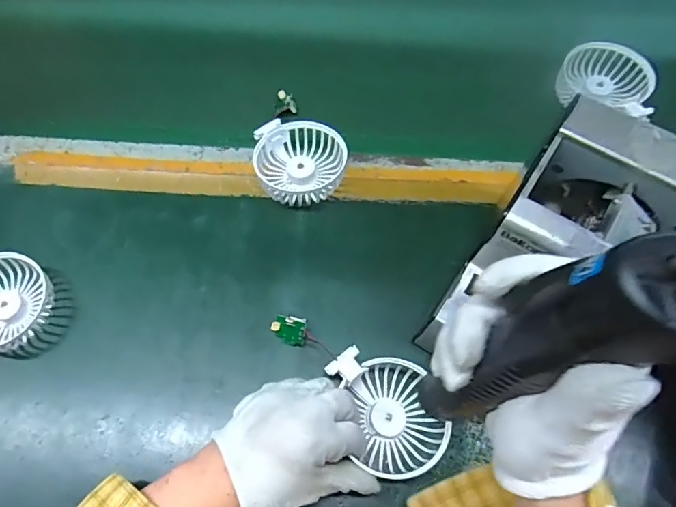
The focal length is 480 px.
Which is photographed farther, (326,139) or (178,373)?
(326,139)

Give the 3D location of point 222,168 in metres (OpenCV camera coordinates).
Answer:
(-0.120, -0.087, 0.491)

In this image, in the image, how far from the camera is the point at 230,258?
1.501 ft

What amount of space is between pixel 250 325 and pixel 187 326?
0.192 feet

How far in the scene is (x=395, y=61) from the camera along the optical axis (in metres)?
0.585

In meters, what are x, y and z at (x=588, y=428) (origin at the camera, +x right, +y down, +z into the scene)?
(0.088, 0.063, 0.181)

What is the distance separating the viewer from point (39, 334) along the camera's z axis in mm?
411

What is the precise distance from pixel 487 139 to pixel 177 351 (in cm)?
40.8

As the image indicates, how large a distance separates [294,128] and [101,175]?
0.204 metres

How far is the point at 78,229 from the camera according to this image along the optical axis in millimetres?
462

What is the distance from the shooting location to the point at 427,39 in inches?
22.89

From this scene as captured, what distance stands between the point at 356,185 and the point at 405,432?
23.6cm

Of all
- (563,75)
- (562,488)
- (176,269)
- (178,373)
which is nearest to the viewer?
(562,488)

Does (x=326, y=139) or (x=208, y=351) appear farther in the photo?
(x=326, y=139)

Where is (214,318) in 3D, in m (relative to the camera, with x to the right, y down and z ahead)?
(-0.115, 0.060, 0.433)

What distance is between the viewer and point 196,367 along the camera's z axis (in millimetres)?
412

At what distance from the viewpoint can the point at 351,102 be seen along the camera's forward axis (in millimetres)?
595

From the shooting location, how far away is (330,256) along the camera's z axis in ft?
1.488

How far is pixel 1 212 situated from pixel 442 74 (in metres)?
0.503

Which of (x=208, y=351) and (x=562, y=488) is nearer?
(x=562, y=488)

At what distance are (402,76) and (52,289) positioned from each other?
1.462ft

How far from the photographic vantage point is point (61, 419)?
38.6cm

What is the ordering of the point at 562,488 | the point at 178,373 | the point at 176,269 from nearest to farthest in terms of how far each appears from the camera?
the point at 562,488 < the point at 178,373 < the point at 176,269
